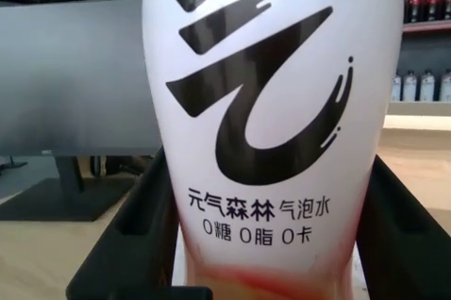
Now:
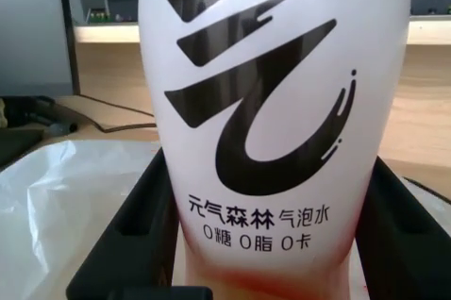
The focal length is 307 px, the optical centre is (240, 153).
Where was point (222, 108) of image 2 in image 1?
moved
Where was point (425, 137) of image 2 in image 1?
[422, 186]
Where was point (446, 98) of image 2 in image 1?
[434, 159]
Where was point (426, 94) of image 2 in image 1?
[420, 156]
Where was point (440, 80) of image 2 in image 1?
[428, 146]
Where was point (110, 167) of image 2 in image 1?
hidden
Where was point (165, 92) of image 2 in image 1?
on the gripper
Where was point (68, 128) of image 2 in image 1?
hidden
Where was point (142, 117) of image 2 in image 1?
hidden
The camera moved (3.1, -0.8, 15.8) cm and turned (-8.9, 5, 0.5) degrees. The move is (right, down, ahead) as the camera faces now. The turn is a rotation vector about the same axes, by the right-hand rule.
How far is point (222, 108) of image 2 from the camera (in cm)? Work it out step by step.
Match in image 1: it moved, so can't triangulate
Depth by eye: about 6.3 cm
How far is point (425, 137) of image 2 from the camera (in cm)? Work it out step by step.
Match in image 1: (422, 186)
Lens distortion: small
Corrected for the turn = (422, 186) rotated by (8.9, -5, -0.5) degrees = (387, 136)
Disparity in x = 387 - 425 = -38 px
Pixels from centre = 387 - 240 = 147 px
Depth = (focal length * move right - pixels from centre * move ahead) / disparity = (307 * 3.1 - 147 * 15.8) / (-38) = (951.7 - 2322.6) / (-38) = -1370.9 / (-38) = 36.1 cm
